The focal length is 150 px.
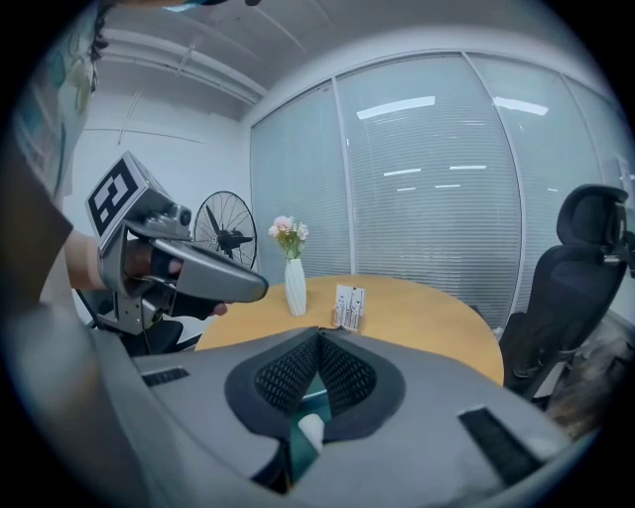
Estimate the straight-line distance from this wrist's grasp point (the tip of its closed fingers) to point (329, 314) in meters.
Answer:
0.487

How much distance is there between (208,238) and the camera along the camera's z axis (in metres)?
1.291

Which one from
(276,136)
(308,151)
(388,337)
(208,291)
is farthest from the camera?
(276,136)

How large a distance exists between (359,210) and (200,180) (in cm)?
171.3

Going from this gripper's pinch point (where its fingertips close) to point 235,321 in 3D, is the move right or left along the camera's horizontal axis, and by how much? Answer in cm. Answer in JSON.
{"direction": "left", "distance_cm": 30.2}

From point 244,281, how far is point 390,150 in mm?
1150

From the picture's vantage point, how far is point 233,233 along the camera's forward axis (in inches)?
50.21

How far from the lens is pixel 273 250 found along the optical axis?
1.553m

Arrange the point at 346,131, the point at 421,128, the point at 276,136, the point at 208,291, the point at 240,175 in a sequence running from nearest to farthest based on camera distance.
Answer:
1. the point at 208,291
2. the point at 421,128
3. the point at 346,131
4. the point at 276,136
5. the point at 240,175

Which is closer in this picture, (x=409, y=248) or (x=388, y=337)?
(x=388, y=337)

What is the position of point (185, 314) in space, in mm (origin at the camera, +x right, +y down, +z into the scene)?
(-144, 68, 126)

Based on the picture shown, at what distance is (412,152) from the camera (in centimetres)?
76.3

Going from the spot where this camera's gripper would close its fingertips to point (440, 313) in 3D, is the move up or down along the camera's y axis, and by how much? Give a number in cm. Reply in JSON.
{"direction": "down", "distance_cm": 17.4}

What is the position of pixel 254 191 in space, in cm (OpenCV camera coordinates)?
(-72.4, -70.8, 160.9)

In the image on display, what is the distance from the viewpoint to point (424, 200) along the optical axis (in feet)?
2.575

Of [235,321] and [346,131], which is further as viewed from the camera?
[346,131]

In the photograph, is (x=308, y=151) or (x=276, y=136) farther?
(x=276, y=136)

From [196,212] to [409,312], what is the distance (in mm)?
1949

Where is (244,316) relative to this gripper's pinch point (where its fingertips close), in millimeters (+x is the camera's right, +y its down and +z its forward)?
(-287, 208, 446)

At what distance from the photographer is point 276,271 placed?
5.155 ft

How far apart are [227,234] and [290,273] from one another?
1.001 meters

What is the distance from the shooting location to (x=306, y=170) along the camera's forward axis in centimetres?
119.7

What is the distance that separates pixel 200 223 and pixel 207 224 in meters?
0.118

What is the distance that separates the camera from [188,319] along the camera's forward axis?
47.61 inches

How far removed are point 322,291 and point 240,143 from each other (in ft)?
7.104

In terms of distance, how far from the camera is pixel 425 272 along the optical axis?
83.5 centimetres

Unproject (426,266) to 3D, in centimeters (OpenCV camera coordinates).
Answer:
(69.8, 8.9, 82.8)
